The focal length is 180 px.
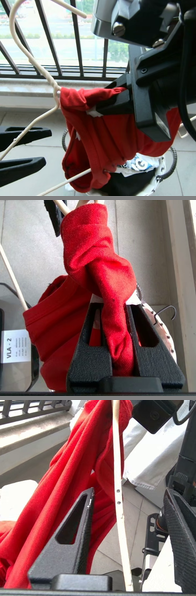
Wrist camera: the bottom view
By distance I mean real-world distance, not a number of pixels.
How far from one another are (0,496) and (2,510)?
0.073 metres

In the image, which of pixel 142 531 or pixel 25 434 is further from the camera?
pixel 142 531

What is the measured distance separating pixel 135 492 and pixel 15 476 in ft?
3.290

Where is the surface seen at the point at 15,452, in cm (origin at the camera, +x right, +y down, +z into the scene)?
(-38.5, -21.2, 86.6)

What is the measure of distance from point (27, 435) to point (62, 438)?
477 millimetres

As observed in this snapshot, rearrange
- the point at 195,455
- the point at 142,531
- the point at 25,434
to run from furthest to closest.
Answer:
the point at 142,531, the point at 25,434, the point at 195,455

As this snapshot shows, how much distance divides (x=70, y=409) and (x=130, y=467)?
808 mm

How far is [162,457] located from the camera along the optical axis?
2.218ft

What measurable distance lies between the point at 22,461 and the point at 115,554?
75.2 centimetres

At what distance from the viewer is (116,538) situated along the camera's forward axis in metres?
1.159

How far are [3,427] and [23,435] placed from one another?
0.082 meters

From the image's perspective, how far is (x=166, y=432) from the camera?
2.103ft

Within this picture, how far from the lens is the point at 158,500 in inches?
62.87

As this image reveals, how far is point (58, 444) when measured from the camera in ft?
4.397

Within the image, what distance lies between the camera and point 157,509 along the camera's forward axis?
1.616m

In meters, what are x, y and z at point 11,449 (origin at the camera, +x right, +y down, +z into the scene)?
(-0.381, -0.215, 0.823)

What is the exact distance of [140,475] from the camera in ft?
2.485

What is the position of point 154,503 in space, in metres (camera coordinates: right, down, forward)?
(0.536, 0.055, 1.634)

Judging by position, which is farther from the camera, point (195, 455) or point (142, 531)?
point (142, 531)

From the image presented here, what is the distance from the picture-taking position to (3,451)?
0.778 m

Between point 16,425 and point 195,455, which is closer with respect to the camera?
point 195,455

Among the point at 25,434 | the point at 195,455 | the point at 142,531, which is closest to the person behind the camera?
the point at 195,455

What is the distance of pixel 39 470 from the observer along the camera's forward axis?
1.224m
